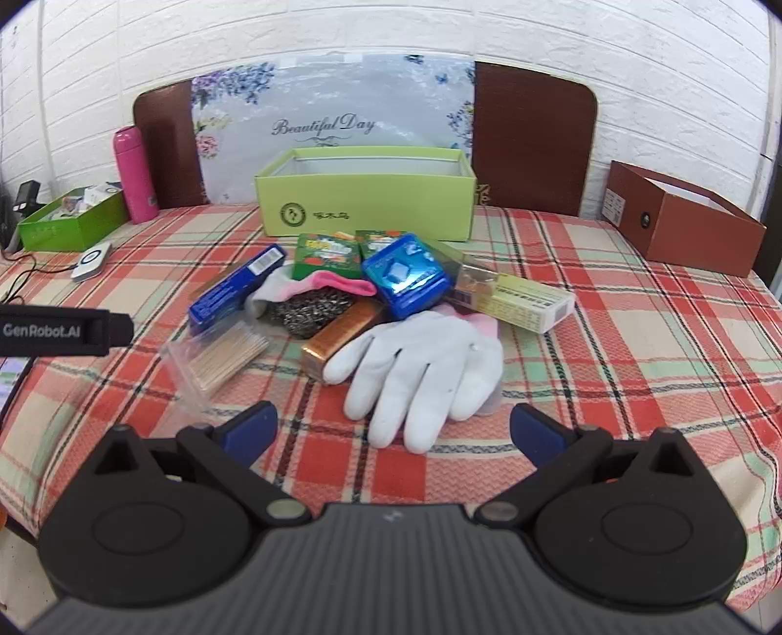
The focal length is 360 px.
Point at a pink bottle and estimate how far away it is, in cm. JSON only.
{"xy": [128, 146], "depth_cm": 48.6}
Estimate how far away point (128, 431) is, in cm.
7.1
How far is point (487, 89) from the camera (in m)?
0.47
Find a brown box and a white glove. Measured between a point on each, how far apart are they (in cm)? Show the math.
Brown box: at (674, 221), depth ~ 39.4 cm
White glove: at (430, 367), depth ~ 24.4 cm
Difference across the image ~ 42.0 cm
Depth difference = 39.4 - 24.4 = 15.0 cm
Straight-line distance = sqrt(difference across the image**2 + depth difference**2) = sqrt(42.0**2 + 15.0**2) = 44.6 cm
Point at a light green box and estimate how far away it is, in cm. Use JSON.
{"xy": [348, 188], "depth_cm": 42.6}
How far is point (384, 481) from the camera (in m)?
0.21
